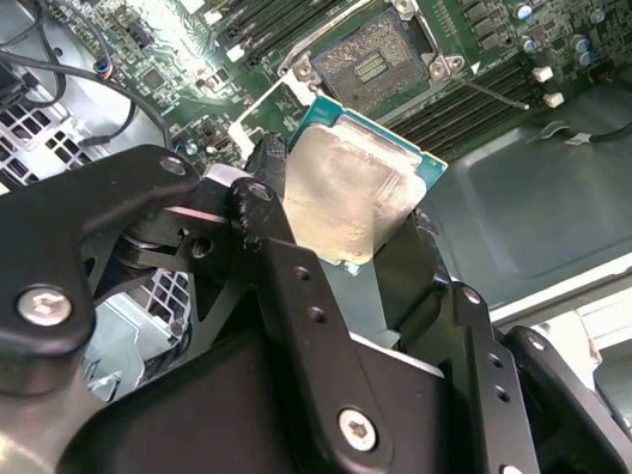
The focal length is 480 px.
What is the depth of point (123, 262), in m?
0.103
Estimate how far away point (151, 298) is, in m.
0.338
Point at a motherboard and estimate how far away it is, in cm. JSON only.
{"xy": [450, 42], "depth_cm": 29.2}
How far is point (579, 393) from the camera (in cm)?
9.7
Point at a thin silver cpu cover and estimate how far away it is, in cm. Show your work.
Pixel: (357, 177)
Edge pixels: (289, 156), (402, 221)
Span in the image = sqrt((402 - 289)^2 + (221 - 156)^2) = 130 px
Actual span: about 4.1 cm
Depth = focal length * actual span / span in the image = 480 * 4.1 / 130 = 15.1 cm
